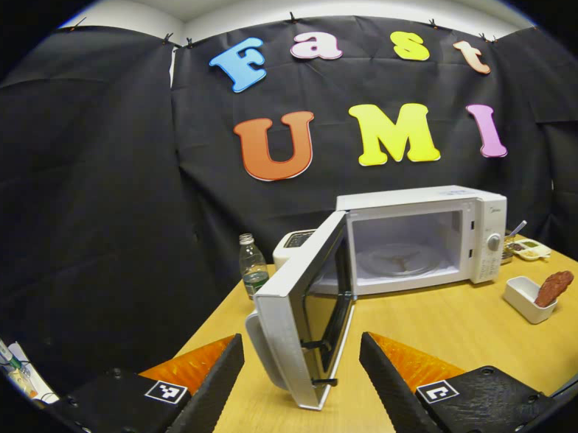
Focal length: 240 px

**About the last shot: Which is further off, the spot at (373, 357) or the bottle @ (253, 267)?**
the bottle @ (253, 267)

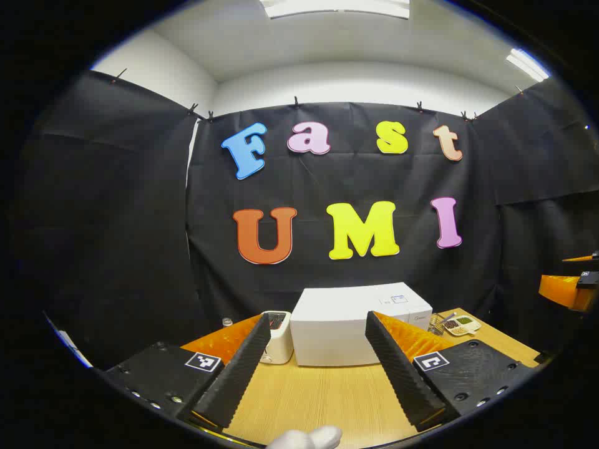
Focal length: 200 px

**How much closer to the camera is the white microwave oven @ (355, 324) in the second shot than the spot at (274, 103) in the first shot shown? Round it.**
41 cm

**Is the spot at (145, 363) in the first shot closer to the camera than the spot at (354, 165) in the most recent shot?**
yes

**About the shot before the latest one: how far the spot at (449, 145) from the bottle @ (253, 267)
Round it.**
90 cm

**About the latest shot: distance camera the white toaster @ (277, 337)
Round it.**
49 cm

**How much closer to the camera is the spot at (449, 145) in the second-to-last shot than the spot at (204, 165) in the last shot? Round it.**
17 cm

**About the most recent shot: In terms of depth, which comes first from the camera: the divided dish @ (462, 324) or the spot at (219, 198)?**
the divided dish @ (462, 324)

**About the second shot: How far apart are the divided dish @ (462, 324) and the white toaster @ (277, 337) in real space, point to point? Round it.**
70 cm

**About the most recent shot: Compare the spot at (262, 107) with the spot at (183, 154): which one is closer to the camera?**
the spot at (183, 154)

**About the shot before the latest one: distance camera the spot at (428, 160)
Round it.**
79 cm

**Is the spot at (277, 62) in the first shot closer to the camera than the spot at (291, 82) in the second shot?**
yes

